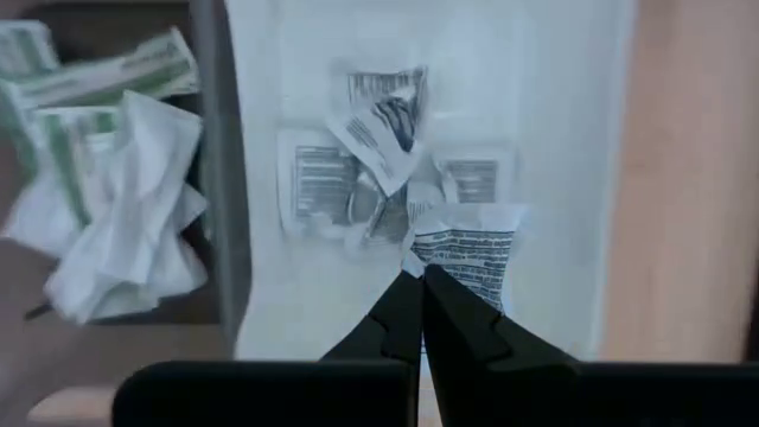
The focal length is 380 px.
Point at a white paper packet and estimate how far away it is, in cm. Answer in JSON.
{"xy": [375, 131], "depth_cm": 18.9}
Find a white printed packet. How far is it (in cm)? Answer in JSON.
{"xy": [476, 166], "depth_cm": 20.5}
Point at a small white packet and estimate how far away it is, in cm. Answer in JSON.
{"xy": [317, 166], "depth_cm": 20.0}
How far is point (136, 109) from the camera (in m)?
0.186
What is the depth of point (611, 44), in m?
0.192
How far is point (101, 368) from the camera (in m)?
0.201
